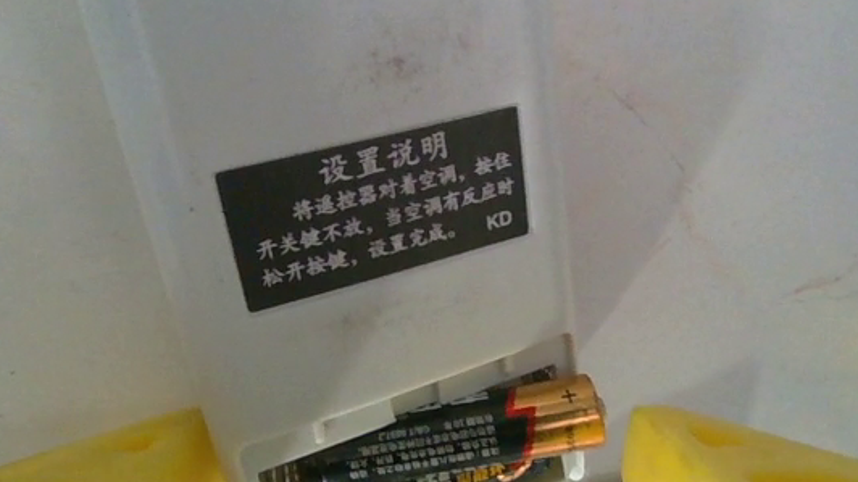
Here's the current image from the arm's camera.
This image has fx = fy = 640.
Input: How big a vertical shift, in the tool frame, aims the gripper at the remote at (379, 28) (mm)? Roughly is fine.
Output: up 60
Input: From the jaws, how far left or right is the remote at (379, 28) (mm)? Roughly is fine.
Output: left 5
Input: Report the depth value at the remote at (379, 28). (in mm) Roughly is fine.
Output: 67
